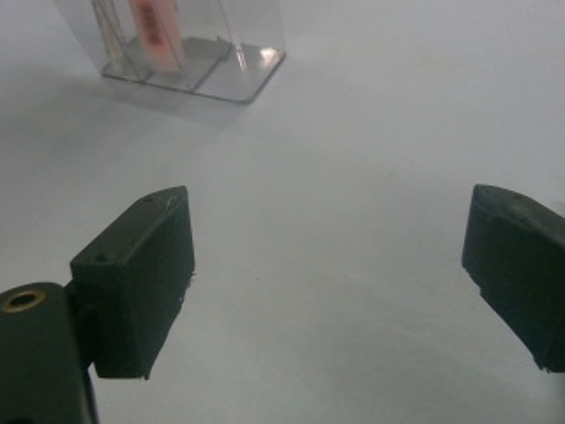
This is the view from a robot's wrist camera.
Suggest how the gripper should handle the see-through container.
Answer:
Grip it gently and keep it upright.
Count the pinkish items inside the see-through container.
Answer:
There is one pinkish item visible inside it.
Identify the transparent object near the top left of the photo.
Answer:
It is a clear plastic holder with compartments.
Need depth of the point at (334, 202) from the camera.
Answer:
185 millimetres
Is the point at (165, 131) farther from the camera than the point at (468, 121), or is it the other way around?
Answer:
The point at (165, 131)
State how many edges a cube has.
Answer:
Twelve edges.
